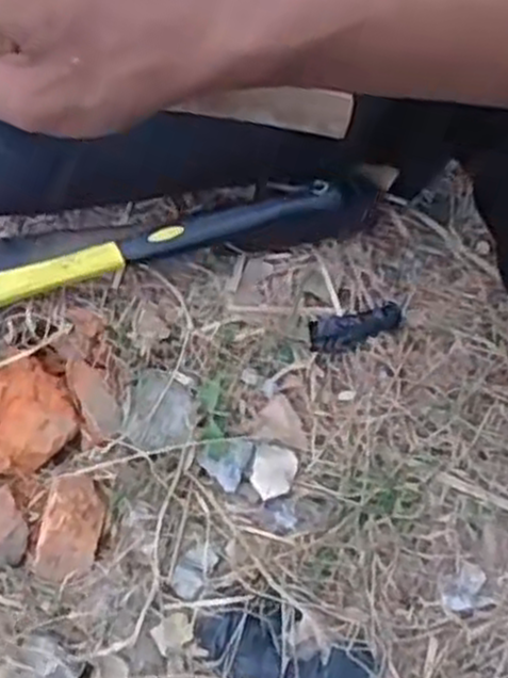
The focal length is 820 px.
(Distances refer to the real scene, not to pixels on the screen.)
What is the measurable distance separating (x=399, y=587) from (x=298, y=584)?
0.188ft

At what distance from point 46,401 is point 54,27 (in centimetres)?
27.7

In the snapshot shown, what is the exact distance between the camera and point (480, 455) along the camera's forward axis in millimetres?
510

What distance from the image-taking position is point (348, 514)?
19.37 inches

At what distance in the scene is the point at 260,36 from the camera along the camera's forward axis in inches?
11.20

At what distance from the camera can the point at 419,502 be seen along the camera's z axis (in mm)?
503

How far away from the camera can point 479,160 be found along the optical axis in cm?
46.4

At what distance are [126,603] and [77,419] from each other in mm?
112

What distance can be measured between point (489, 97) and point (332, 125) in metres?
0.072

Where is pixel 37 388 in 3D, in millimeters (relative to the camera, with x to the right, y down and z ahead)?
(-135, 31, 499)

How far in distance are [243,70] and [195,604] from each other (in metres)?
0.312

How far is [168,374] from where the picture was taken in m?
0.516

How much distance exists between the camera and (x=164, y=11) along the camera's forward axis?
0.279 metres

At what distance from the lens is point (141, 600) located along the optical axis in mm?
482

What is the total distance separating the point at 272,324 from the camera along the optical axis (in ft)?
1.745

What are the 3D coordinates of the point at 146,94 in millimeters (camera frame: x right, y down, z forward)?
(-39, -87, 288)

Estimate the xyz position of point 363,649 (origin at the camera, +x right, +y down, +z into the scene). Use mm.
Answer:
(58, 174, 483)
